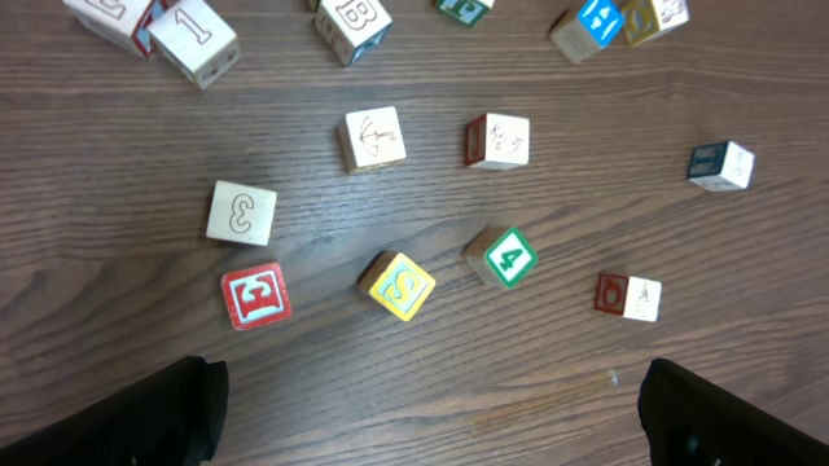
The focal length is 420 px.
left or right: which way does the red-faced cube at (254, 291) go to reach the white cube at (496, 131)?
Right

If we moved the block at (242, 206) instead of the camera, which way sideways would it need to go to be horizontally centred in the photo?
Right

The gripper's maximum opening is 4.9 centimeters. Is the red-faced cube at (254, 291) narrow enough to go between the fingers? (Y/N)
Y

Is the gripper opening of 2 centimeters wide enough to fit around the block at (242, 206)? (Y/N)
N

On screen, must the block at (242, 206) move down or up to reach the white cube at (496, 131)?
Up

